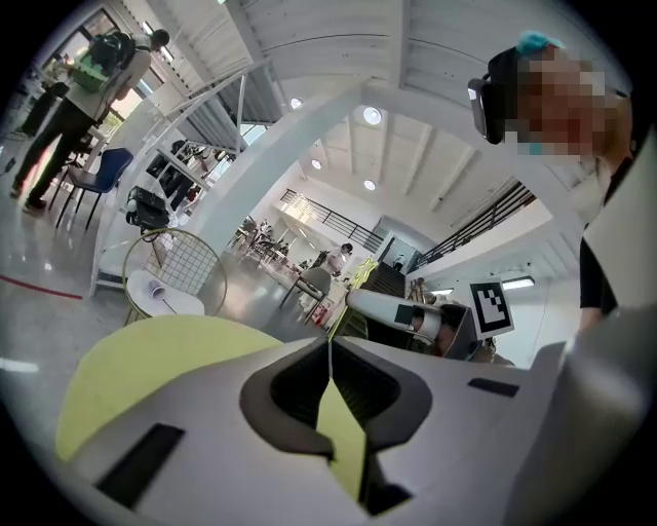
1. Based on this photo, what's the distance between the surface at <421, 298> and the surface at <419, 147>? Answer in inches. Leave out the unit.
188.4
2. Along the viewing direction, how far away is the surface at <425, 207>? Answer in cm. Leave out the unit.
609.0
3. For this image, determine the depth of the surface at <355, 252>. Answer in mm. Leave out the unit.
6011
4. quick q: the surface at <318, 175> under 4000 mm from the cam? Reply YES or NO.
NO.
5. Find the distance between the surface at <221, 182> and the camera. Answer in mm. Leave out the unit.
798
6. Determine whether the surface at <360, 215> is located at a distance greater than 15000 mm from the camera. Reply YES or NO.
NO.
